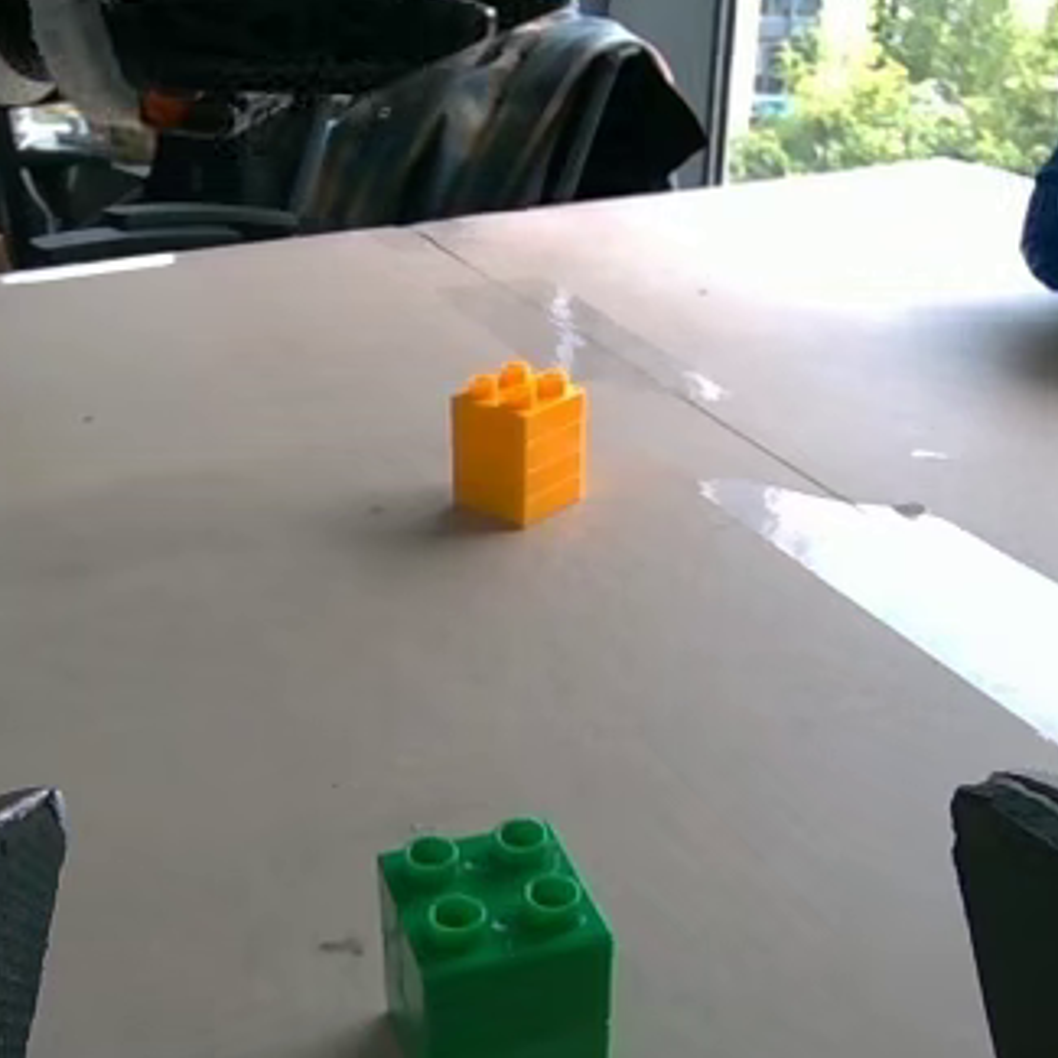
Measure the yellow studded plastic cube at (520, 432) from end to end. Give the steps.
Physical size ≈ 5.4 cm
Endpoints: (520, 362), (520, 525)
Size in pixels = 525 - 362 = 163 px
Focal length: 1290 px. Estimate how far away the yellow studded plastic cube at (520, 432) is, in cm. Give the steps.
Distance = focal length · physical size / size in pixels = 1290 · 5.4 / 163 = 42.7 cm
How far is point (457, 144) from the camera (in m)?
1.036
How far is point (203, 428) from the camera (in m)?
0.493
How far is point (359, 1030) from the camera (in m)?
0.234
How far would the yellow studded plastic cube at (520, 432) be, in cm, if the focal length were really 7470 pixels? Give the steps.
Distance = focal length · physical size / size in pixels = 7470 · 5.4 / 163 = 247.5 cm
